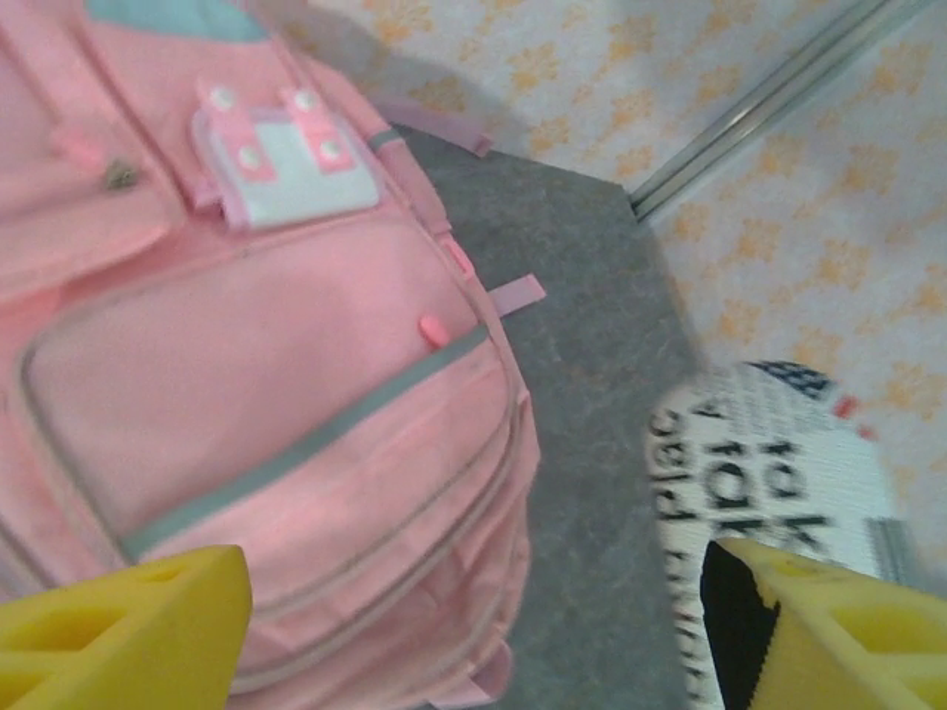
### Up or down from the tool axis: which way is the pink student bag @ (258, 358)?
down

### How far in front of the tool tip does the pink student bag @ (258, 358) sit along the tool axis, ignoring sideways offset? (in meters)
about 0.160 meters

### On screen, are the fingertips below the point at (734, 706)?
no

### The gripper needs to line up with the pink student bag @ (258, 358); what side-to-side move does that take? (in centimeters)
left 9.6 centimeters

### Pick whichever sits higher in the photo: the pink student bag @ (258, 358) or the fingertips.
the pink student bag @ (258, 358)

